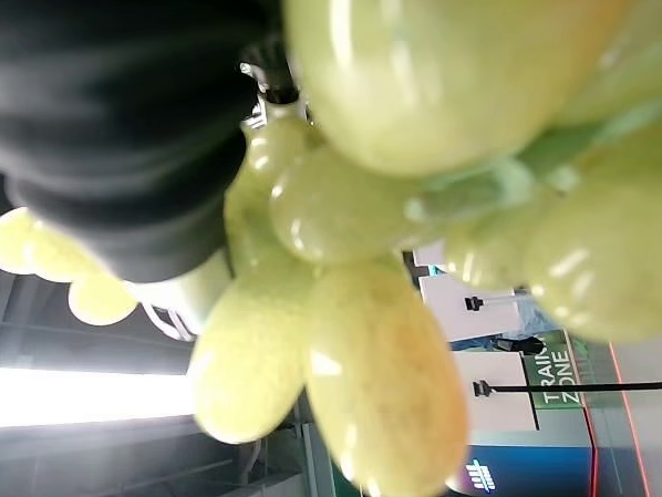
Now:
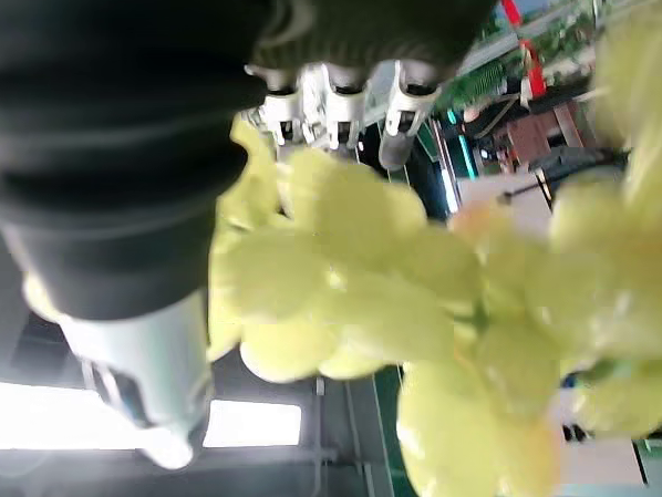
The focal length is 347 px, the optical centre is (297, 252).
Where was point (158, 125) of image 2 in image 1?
on the gripper
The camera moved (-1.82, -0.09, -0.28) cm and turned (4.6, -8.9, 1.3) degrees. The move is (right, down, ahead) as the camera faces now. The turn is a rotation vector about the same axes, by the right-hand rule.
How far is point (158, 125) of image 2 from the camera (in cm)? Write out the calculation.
Same point in image 1: it moves with the camera, so can't triangulate
Depth ~ 5.1 cm
